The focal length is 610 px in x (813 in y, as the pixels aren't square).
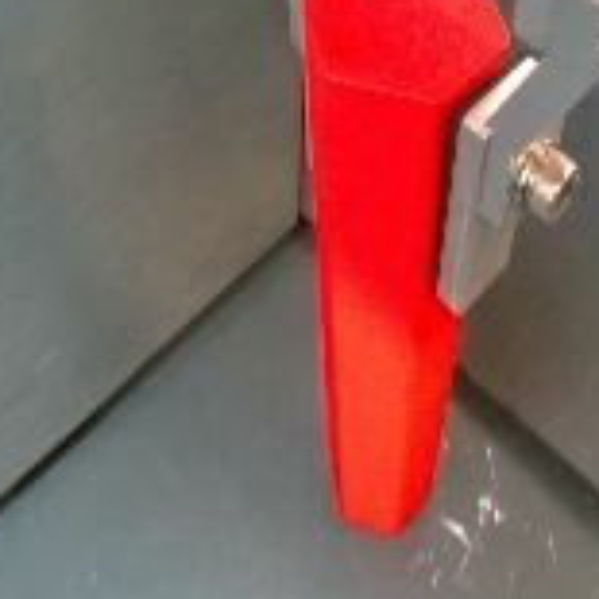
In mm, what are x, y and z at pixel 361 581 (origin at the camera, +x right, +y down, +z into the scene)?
(23, 77, 216)

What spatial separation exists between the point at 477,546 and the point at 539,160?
14.3 centimetres

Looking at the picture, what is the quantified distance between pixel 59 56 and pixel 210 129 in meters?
0.06

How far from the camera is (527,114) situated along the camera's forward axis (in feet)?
0.34

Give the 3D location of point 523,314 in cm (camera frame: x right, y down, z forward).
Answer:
(8.7, 0.4, 22.8)

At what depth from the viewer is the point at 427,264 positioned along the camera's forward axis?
0.464ft

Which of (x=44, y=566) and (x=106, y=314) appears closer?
(x=44, y=566)

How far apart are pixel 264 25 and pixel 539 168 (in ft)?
0.69

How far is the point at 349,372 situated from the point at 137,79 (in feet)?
0.49

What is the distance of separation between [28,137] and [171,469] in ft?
0.37

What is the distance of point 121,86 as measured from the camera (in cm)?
26.3

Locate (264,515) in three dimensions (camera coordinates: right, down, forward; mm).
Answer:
(-13, 62, 233)

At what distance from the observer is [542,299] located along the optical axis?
0.22 m

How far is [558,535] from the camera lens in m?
0.21

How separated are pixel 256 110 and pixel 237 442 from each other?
117 mm

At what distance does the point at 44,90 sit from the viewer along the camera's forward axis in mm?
251

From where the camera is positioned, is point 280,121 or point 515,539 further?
point 280,121

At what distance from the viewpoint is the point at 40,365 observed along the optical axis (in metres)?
0.25

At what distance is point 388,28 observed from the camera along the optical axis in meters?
0.12

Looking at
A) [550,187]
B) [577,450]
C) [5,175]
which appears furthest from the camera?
[5,175]

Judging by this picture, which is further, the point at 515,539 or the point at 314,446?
the point at 314,446

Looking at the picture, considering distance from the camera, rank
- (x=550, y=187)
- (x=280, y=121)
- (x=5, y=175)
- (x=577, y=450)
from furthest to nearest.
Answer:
(x=280, y=121), (x=5, y=175), (x=577, y=450), (x=550, y=187)

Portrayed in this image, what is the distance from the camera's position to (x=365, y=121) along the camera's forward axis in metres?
0.12
